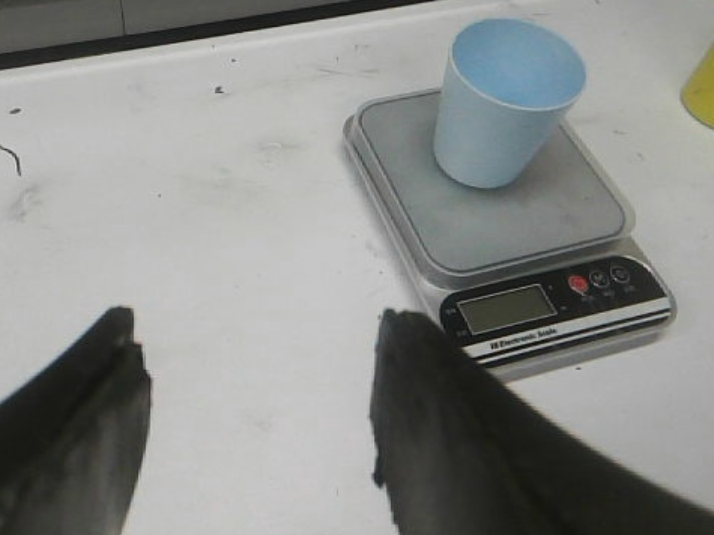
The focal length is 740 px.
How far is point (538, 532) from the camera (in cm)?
6.9
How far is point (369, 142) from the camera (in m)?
0.479
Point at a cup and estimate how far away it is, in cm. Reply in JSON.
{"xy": [514, 75], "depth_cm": 44.8}
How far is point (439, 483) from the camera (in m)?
0.094
